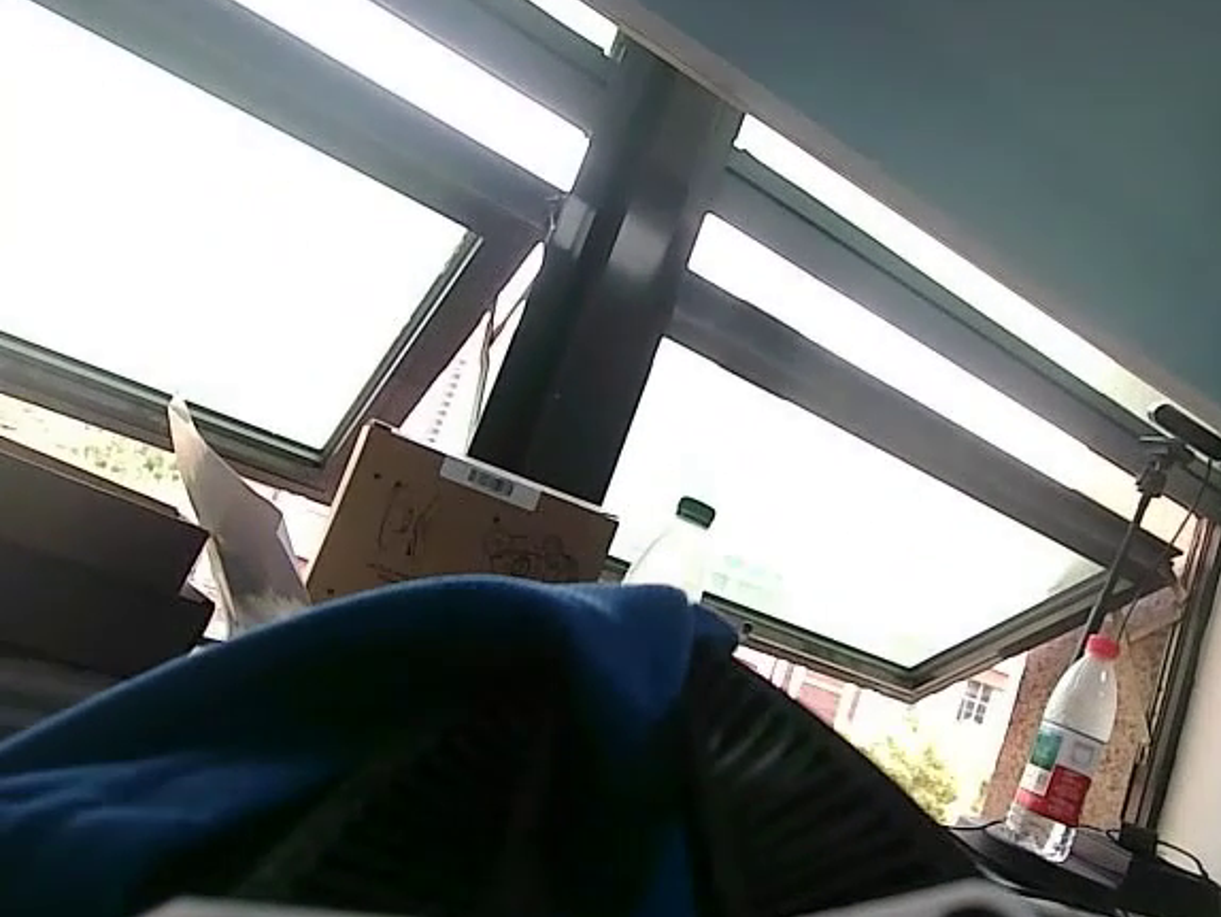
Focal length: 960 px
How long is the bottle at (1079, 711) physically?
239 millimetres
What's the spatial distance between the bottle at (1079, 711) and the cardboard box at (417, 509)?
692 millimetres
Which of the cardboard box at (417, 509) or the bottle at (1079, 711) is the shorter distance from the camera?
The cardboard box
